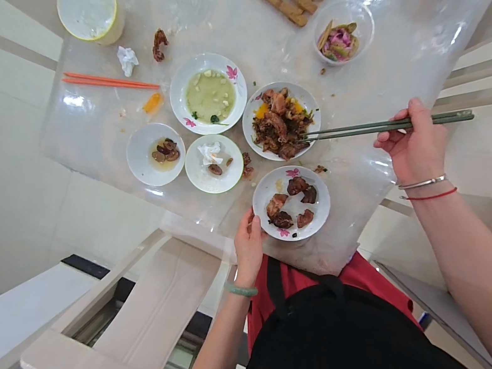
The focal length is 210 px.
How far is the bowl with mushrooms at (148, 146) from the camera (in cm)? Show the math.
Edges: (156, 122), (156, 186)
Real size ≈ 14.9 cm
Size in pixels = 186 − 122 = 64 px
Depth = focal length × real size / size in pixels = 210 × 14.9 / 64 = 48.9 cm
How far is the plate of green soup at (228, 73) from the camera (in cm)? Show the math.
Edges: (208, 53), (208, 134)
Real size ≈ 18.5 cm
Size in pixels = 134 − 53 = 81 px
Depth = focal length × real size / size in pixels = 210 × 18.5 / 81 = 48.0 cm
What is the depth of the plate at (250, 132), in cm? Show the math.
Edges: (280, 81), (280, 161)
Real size ≈ 17.6 cm
Size in pixels = 161 − 81 = 80 px
Depth = focal length × real size / size in pixels = 210 × 17.6 / 80 = 46.2 cm
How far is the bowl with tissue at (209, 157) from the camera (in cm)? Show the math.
Edges: (184, 164), (243, 164)
Real size ≈ 13.4 cm
Size in pixels = 243 − 184 = 59 px
Depth = focal length × real size / size in pixels = 210 × 13.4 / 59 = 47.7 cm
